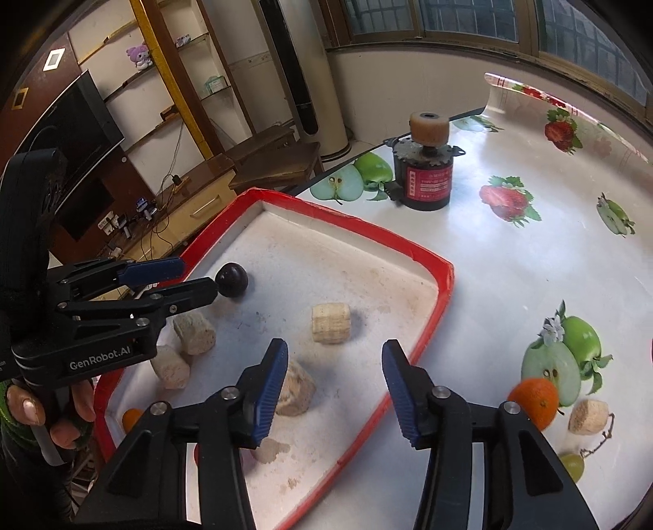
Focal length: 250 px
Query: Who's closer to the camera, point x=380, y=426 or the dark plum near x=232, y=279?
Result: point x=380, y=426
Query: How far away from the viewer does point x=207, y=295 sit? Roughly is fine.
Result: 15cm
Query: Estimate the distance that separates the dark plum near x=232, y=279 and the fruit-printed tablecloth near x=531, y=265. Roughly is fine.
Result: 25cm
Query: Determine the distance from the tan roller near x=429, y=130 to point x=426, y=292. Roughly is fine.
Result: 13cm
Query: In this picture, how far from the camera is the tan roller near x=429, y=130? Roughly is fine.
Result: 16cm
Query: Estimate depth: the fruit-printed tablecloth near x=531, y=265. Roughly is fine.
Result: 17cm
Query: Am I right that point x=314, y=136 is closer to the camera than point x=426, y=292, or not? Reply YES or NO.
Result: NO
